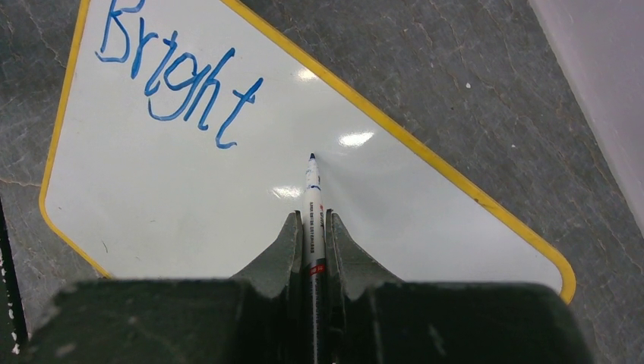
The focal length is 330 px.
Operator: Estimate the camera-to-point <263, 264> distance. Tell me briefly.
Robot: The z-distance from the camera to point <263, 264> is 85 millimetres.
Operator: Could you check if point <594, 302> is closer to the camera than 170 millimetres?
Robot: no
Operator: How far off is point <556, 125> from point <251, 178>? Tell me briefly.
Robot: Going straight from point <251, 178> to point <556, 125> covers 430 millimetres.
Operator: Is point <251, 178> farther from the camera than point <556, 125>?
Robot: no
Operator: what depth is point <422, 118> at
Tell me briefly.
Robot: Along the camera's viewing axis, point <422, 118> is 413 millimetres out.
